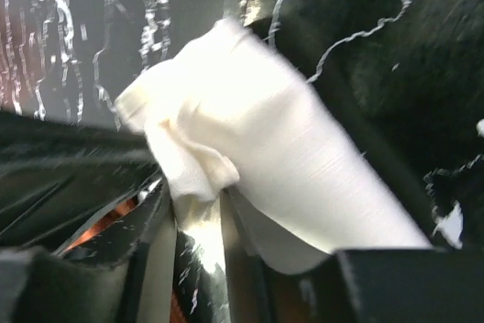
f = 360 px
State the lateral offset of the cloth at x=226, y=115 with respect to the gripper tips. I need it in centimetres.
right by 1.2 centimetres
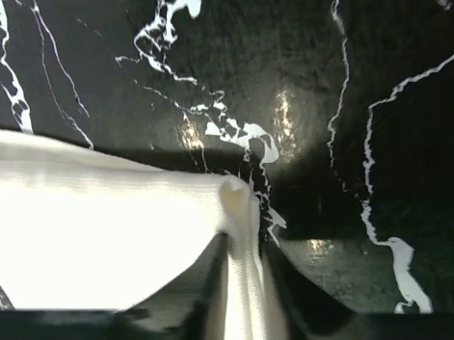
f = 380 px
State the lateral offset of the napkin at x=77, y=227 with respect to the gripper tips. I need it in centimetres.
left by 8.8 centimetres
